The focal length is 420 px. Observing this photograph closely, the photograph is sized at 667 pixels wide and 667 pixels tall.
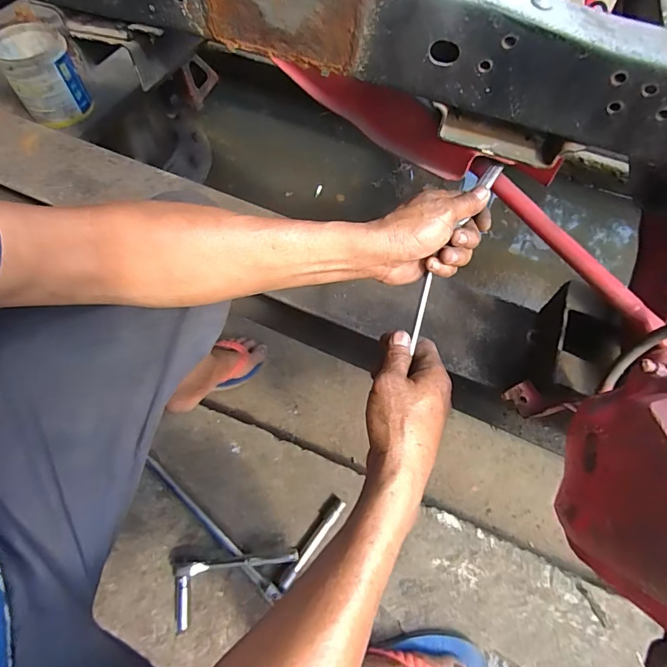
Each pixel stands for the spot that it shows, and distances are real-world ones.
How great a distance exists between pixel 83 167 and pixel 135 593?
66.2 centimetres

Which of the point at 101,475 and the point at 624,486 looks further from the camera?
the point at 101,475

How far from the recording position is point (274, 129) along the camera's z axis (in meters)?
1.20

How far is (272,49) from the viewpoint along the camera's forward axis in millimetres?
353

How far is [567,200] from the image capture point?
3.701 ft

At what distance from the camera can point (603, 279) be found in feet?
1.31

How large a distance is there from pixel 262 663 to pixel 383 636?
1.668 ft

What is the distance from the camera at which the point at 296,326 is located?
0.67 meters

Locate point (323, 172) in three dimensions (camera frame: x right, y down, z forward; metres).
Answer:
(-0.028, -0.478, 1.176)

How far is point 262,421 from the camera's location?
2.850 ft

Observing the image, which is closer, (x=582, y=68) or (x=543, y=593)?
(x=582, y=68)

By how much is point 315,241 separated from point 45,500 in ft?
1.02

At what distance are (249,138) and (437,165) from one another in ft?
3.10

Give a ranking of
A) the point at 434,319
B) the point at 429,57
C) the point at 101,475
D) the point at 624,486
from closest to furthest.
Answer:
the point at 624,486
the point at 429,57
the point at 101,475
the point at 434,319

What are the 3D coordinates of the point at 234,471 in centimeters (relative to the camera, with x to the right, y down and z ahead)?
(-16.8, 22.3, 76.6)

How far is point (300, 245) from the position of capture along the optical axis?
352 millimetres

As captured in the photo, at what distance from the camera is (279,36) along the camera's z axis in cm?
33.9

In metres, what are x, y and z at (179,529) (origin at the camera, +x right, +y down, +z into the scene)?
(-0.247, 0.302, 0.739)

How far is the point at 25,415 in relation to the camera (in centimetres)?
36.3

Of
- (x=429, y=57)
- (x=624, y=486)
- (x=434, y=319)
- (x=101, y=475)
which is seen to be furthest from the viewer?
(x=434, y=319)

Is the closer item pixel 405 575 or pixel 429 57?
pixel 429 57

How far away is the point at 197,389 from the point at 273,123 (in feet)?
2.81

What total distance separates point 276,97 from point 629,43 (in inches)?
43.60
